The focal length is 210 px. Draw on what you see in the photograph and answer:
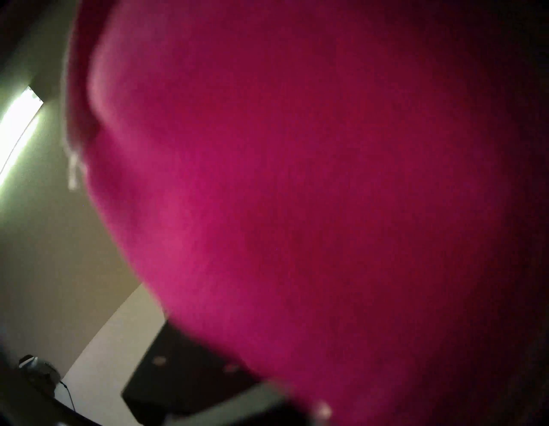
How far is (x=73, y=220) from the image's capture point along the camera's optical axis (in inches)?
64.14

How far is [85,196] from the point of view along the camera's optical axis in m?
1.61

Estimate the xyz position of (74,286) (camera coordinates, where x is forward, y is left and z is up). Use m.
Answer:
(1.870, 2.171, -0.818)

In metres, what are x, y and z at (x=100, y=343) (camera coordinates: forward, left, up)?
(2.132, 2.180, -1.677)

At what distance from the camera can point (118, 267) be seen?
2117 millimetres

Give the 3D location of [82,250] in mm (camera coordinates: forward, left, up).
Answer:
(1793, 1908, -390)

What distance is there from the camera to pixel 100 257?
76.46 inches

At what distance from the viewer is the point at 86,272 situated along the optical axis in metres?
1.90

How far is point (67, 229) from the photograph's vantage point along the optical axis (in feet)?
5.31

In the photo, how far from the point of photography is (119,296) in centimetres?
228.8

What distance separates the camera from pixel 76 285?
1.88 m

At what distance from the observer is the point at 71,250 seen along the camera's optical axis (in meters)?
1.72
